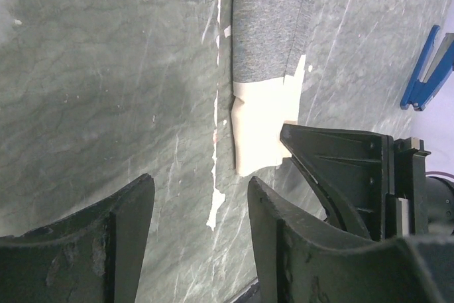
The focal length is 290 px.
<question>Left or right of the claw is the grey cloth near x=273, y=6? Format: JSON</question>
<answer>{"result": "right"}</answer>
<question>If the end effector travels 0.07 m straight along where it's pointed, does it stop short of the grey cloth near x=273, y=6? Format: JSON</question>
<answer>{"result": true}</answer>
